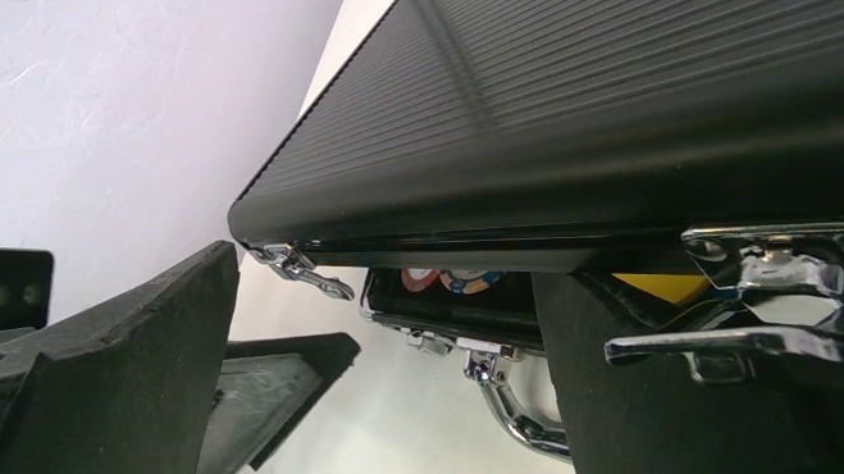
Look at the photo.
1. How far is the silver latch near 279,256 from the end effector fingertips?
A: 12.3 cm
B: 7.3 cm
B
2. In 3D, how far are the fingertips from the metal handle near 487,369?
A: 16.9 cm
B: 9.7 cm
C: 29.4 cm
D: 51.3 cm
B
